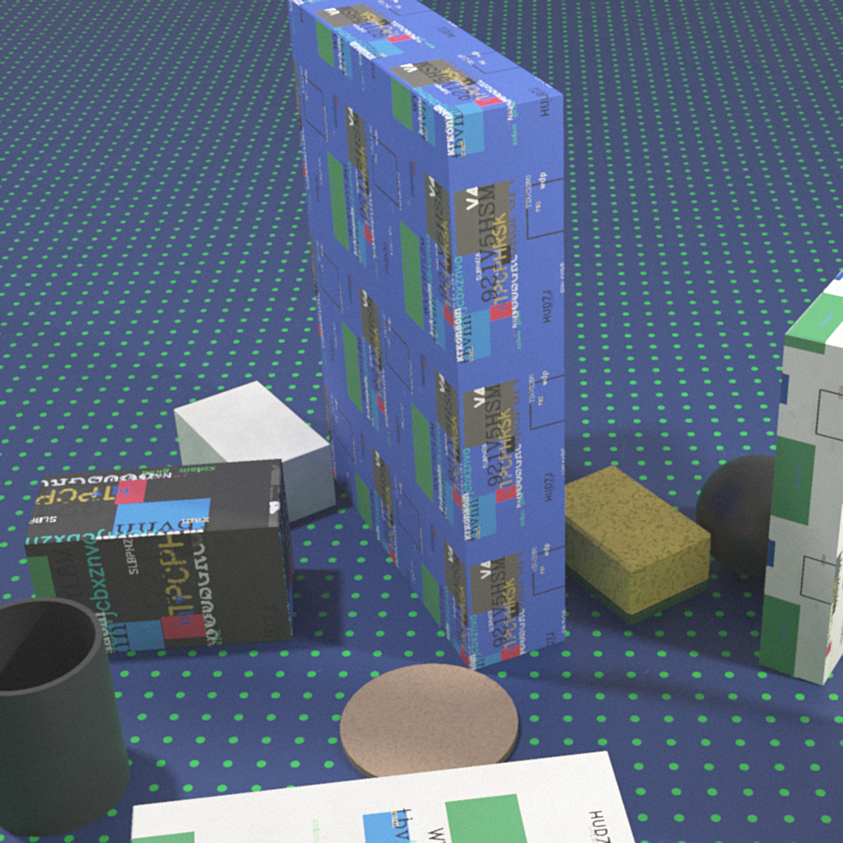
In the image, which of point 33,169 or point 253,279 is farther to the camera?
point 33,169

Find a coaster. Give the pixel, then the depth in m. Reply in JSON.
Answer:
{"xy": [427, 722], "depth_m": 0.775}

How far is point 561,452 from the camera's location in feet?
2.511

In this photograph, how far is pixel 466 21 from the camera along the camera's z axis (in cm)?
175.1

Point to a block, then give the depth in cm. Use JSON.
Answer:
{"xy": [257, 437], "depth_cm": 93.6}

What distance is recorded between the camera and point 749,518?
2.717ft

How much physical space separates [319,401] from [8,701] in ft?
1.343

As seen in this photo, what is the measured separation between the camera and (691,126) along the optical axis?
1.446m

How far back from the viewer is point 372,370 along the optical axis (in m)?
0.842

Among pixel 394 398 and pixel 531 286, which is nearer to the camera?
pixel 531 286

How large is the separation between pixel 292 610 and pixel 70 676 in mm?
189

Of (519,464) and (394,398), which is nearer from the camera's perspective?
(519,464)

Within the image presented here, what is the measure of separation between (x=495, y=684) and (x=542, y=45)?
1.024 meters

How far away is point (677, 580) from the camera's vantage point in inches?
33.08

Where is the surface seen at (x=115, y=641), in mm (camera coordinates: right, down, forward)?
(-163, 117, 835)

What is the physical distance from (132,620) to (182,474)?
3.24 inches

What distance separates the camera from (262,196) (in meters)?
1.357

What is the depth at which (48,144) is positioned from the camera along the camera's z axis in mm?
1490

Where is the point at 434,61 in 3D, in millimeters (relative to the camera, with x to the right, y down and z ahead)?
(6, -164, 715)
